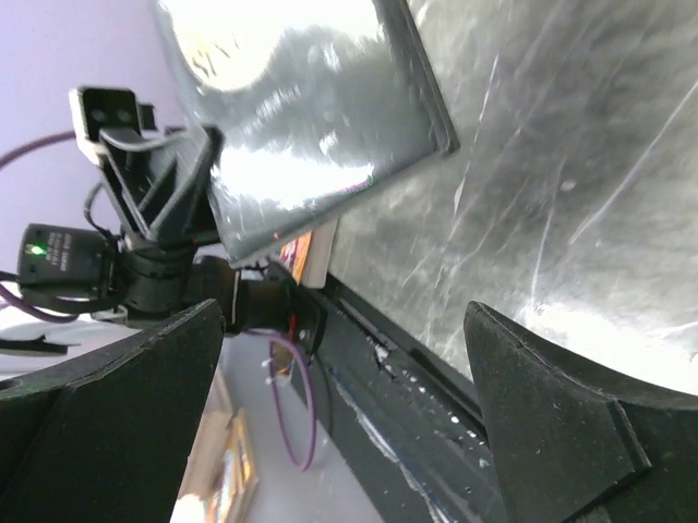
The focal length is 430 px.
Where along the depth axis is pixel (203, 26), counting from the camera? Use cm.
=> 22.9 cm.
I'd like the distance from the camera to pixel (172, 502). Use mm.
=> It's roughly 111 mm from the lens.
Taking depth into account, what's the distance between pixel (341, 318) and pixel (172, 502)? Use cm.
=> Close to 33.3 cm.
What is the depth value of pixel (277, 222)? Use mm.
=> It's about 217 mm away.
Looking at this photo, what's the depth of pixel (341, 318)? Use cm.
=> 44.2 cm, roughly.
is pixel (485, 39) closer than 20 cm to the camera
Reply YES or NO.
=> NO
